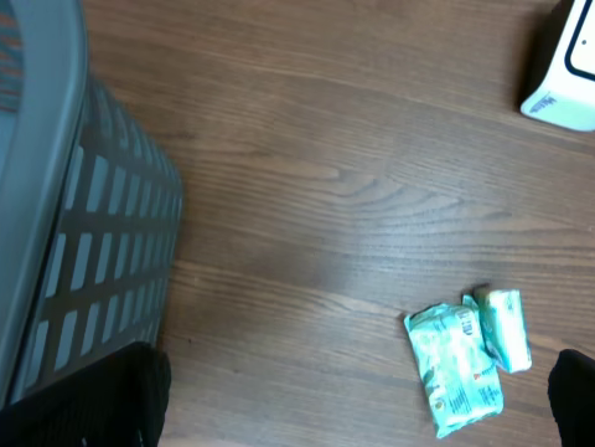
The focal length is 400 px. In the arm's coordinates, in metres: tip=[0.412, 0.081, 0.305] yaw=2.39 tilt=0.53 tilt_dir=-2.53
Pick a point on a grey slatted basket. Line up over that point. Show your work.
Grey slatted basket: at (60, 178)
Where the gripper would land: (317, 276)
Error right in the picture ~ -0.096 m
Error up in the picture ~ 0.051 m
Picture right, in the arm's axes = (cos(yaw), sin(yaw)) = (cos(2.39), sin(2.39)) = (-0.731, 0.683)
Picture up, in the arm's axes = (-sin(yaw), cos(yaw)) = (-0.683, -0.731)
Move = error right * picture right + error up * picture up = -0.096 * (-0.731, 0.683) + 0.051 * (-0.683, -0.731) = (0.035, -0.103) m
Goal = tip + move = (0.412, 0.081) + (0.035, -0.103) = (0.447, -0.022) m
Length of the move = sqrt(0.035**2 + (-0.103)**2) = 0.109 m
Lined up before the move (within 0.02 m)? 0.109 >= 0.02, so no
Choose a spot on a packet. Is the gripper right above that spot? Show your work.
Packet: at (456, 366)
Where the gripper would land: (317, 276)
Error right in the picture ~ 0.133 m
Error up in the picture ~ -0.085 m
Picture right, in the arm's axes = (cos(yaw), sin(yaw)) = (cos(2.39), sin(2.39)) = (-0.731, 0.683)
Picture up, in the arm's axes = (-sin(yaw), cos(yaw)) = (-0.683, -0.731)
Move = error right * picture right + error up * picture up = 0.133 * (-0.731, 0.683) + (-0.085) * (-0.683, -0.731) = (-0.039, 0.153) m
Goal = tip + move = (0.412, 0.081) + (-0.039, 0.153) = (0.373, 0.234) m
Length of the move = sqrt((-0.039)**2 + 0.153**2) = 0.158 m
Lined up (within 0.02 m)? 0.158 >= 0.02, so no
